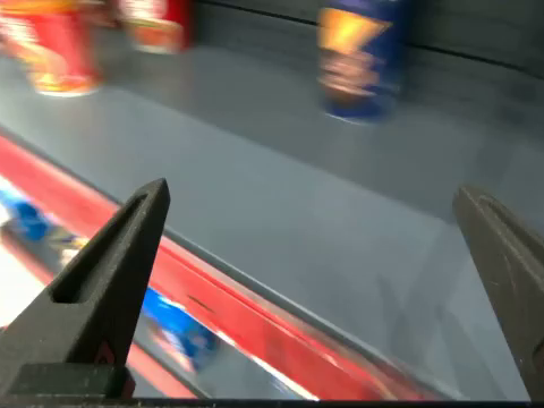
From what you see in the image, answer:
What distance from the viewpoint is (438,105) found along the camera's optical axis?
32.0 centimetres

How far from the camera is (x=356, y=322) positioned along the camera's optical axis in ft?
0.633

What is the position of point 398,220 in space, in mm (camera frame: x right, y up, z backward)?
(82, -11, -236)

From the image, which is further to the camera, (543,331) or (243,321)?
(243,321)

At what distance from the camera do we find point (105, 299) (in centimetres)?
8.0

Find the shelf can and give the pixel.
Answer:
(357, 62)

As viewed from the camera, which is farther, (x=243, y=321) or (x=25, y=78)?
(x=25, y=78)

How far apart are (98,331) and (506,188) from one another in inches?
10.66

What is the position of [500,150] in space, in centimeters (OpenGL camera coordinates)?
(18.0, 4.2, -28.3)

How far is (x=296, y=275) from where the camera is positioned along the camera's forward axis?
0.700 feet

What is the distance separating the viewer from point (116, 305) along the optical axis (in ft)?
0.280

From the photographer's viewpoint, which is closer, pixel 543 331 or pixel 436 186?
pixel 543 331

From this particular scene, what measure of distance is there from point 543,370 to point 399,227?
0.156 m

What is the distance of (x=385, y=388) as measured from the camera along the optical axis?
18.3 cm

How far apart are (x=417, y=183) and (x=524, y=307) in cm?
18.2

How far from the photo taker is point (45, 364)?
65mm

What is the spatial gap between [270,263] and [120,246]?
5.31 inches

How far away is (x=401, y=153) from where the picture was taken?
28.1 cm
